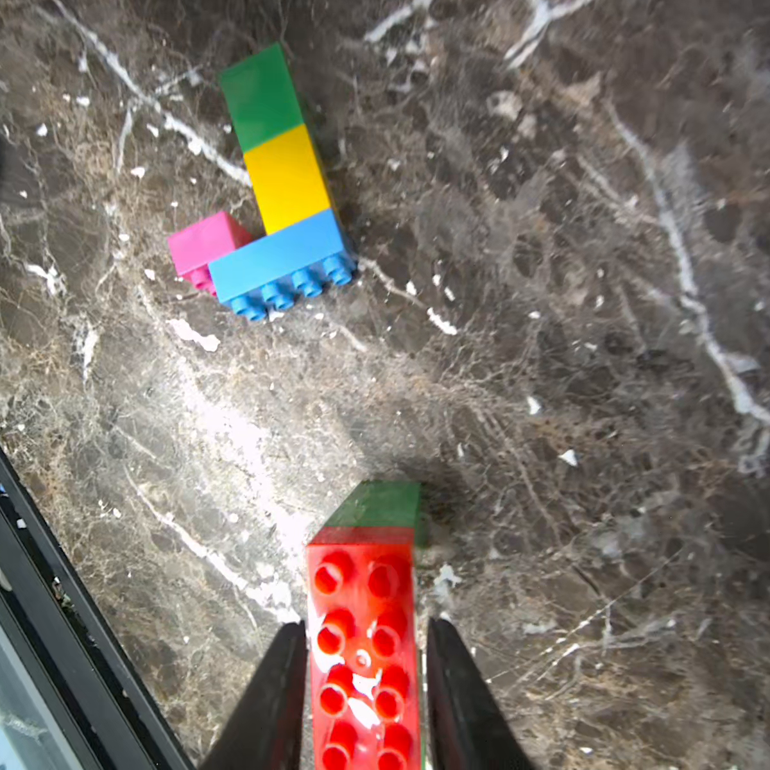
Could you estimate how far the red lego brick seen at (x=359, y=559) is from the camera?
12.3 centimetres.

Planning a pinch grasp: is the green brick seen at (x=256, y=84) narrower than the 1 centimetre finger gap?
Nope.

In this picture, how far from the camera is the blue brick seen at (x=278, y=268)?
19.8 centimetres.

